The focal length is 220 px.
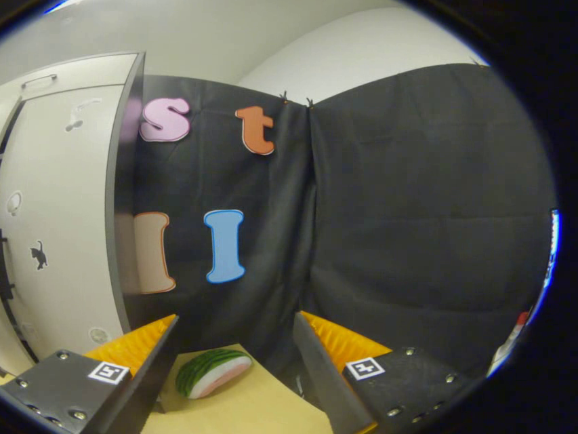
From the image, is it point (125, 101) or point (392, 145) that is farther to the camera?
point (392, 145)

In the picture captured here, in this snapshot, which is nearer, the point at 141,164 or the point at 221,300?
the point at 141,164

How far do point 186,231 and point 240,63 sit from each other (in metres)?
2.01

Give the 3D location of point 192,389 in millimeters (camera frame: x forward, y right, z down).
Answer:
(364, -218, 536)

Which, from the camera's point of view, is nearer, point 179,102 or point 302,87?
point 179,102

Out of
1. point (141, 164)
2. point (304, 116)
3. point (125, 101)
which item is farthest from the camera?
point (304, 116)

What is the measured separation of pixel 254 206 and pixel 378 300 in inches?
23.59

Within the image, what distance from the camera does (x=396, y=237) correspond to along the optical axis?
663mm

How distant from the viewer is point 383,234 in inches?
27.56

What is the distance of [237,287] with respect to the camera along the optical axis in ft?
2.53

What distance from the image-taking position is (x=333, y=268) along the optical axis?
0.83 m

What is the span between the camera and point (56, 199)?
0.19m

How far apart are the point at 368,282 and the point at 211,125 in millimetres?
861

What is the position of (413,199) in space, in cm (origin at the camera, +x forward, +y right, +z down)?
(62.8, 41.3, -6.7)

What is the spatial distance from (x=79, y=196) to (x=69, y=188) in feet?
0.09

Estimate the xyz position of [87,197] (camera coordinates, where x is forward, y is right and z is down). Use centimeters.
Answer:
(22.2, -30.3, -4.0)

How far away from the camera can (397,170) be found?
0.67 m

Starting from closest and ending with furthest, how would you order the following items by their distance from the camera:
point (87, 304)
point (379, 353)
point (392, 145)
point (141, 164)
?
point (379, 353) → point (87, 304) → point (141, 164) → point (392, 145)

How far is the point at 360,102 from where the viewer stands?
0.77 metres

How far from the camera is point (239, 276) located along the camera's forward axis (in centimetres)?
76.8

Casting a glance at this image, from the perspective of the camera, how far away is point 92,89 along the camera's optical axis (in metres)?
0.22

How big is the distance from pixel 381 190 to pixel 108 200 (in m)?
0.77

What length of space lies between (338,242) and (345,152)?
40.1 cm
